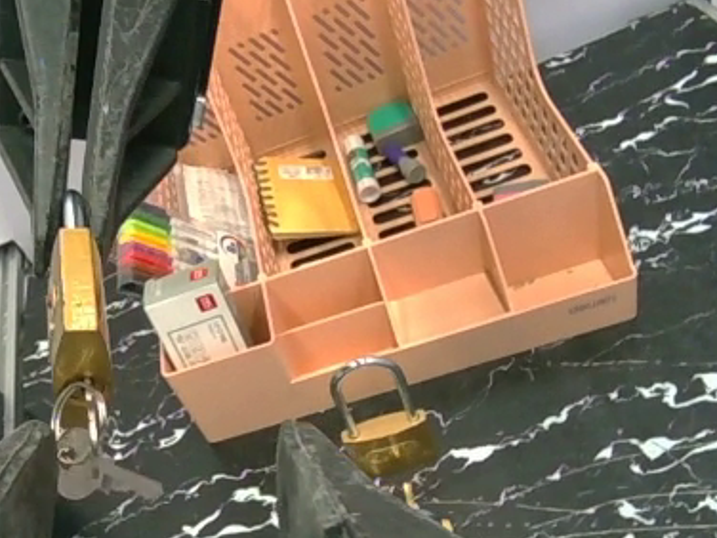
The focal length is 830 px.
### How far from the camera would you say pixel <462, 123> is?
0.815 m

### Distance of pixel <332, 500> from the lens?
0.101 m

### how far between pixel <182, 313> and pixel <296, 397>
0.110 m

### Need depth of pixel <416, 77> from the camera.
0.734 m

